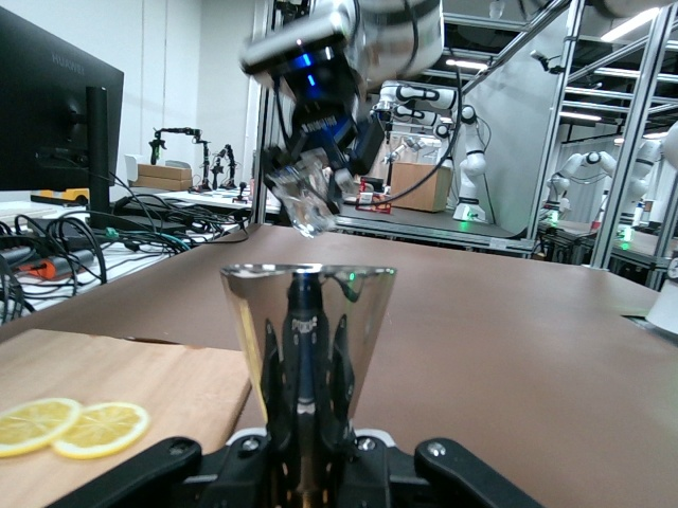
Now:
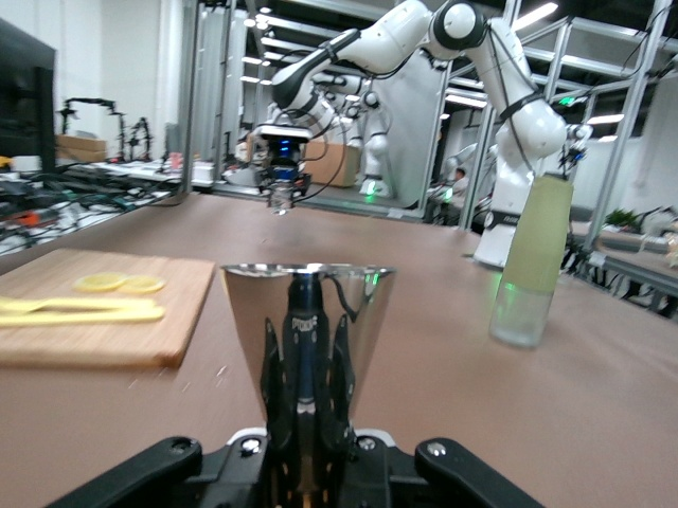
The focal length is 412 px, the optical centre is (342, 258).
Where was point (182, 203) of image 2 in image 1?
[249, 239]
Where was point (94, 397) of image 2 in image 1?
out of view
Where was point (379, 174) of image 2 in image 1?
[475, 197]
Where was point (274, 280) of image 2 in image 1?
moved
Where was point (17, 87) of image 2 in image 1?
[69, 111]
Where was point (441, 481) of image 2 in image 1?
on the gripper
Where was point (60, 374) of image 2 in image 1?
out of view
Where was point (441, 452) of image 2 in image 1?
on the gripper
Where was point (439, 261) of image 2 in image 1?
[595, 332]
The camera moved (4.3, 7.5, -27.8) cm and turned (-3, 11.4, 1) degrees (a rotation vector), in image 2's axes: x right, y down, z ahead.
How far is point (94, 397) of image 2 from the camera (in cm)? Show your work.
Same point in image 1: out of view, so can't triangulate
Depth by eye ≈ 33.0 cm
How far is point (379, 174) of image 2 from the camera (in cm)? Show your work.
Same point in image 1: (475, 197)
Lens distortion: small
With the camera's turn undone = (475, 197) rotated by (3, -11.4, -1) degrees = (388, 176)
Disparity in x = 388 − 379 = 9 px, too small to triangulate
Depth by eye ≈ 292.1 cm
